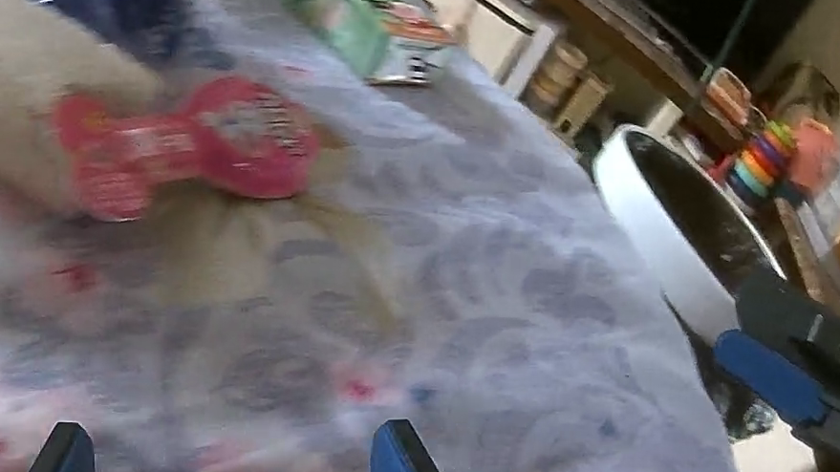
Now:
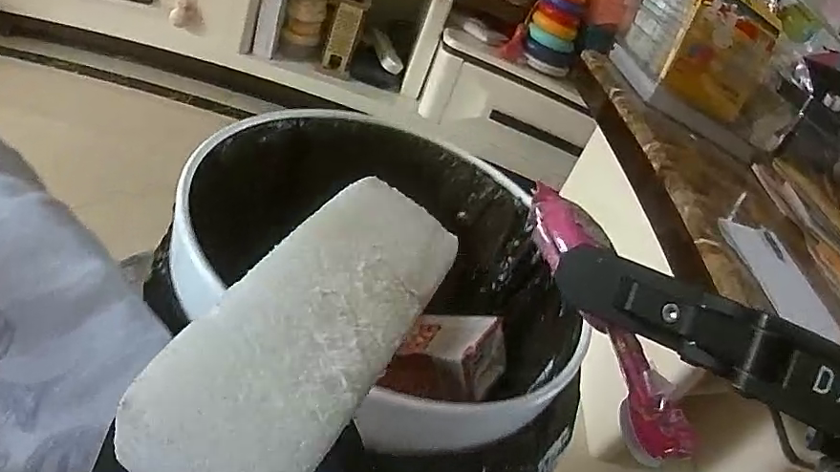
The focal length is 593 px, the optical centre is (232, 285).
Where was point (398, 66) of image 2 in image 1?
hidden
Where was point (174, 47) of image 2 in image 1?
hidden
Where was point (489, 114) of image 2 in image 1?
hidden
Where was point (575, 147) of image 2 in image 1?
hidden
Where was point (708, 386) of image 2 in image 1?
out of view
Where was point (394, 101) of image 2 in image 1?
hidden
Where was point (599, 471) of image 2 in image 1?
out of view
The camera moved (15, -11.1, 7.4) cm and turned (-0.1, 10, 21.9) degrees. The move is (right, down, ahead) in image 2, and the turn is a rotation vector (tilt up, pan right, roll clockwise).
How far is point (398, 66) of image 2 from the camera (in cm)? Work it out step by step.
Same point in image 1: hidden, so can't triangulate
Estimated depth ≈ 125.6 cm
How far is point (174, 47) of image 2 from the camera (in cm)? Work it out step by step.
Same point in image 1: hidden, so can't triangulate
Estimated depth ≈ 127.3 cm
